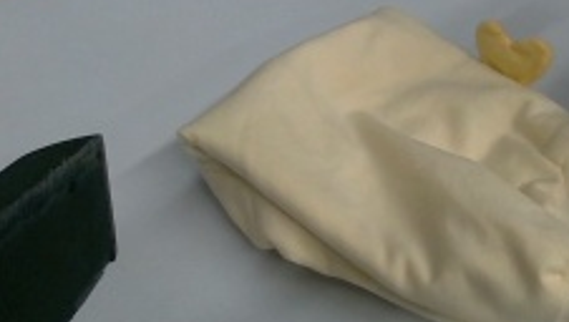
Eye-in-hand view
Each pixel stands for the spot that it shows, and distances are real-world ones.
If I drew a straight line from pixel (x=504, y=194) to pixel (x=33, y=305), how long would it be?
18.3cm
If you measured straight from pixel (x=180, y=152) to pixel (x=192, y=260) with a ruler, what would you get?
6.0cm
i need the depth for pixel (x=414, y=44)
30.9cm
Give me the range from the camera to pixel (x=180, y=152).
28.6cm
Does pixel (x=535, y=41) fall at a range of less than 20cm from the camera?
no
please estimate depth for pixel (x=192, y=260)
25.3cm
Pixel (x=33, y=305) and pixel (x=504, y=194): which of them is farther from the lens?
pixel (x=504, y=194)
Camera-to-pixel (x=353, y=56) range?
30.0cm
